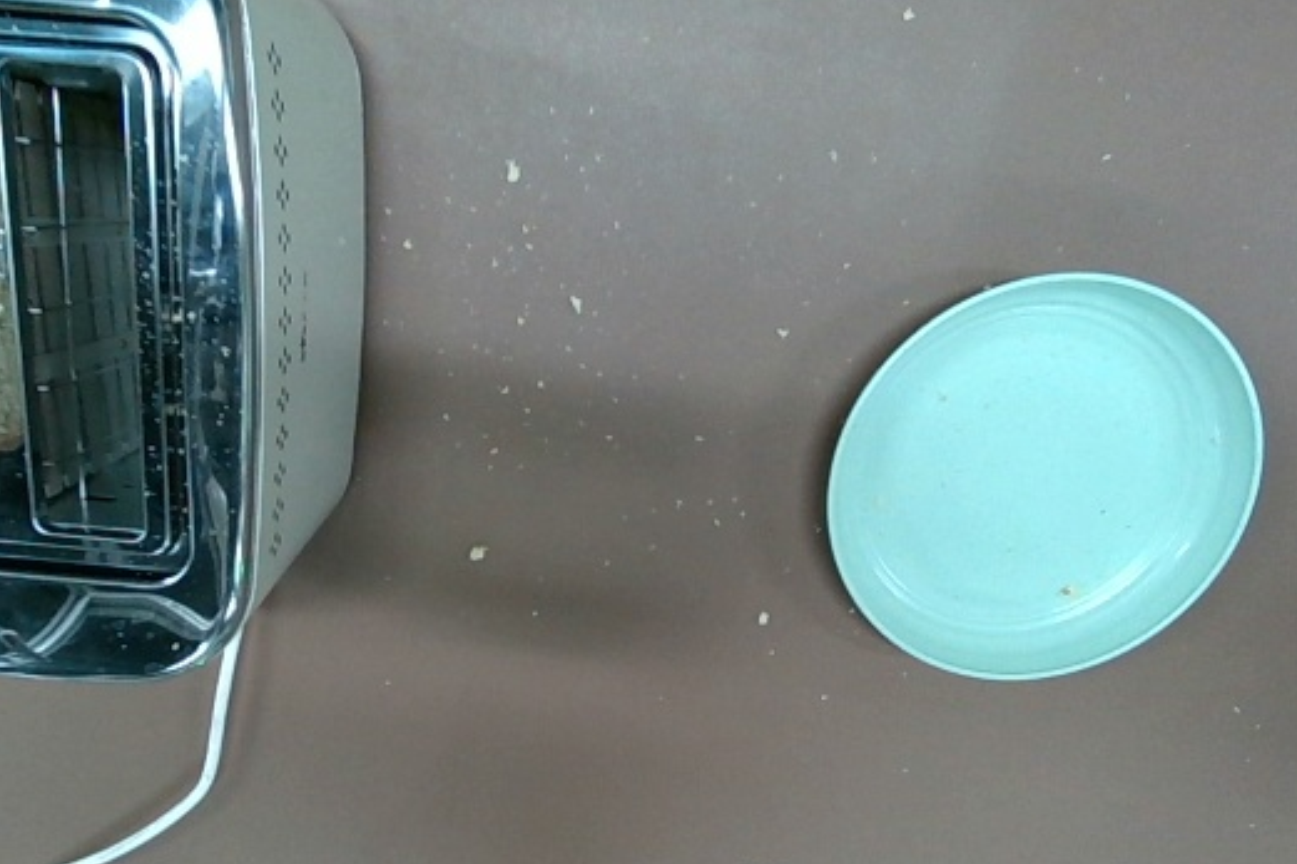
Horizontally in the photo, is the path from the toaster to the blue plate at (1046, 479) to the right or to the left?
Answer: right
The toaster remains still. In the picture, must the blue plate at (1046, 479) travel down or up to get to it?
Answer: up
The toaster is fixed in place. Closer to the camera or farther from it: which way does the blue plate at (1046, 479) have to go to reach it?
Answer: closer
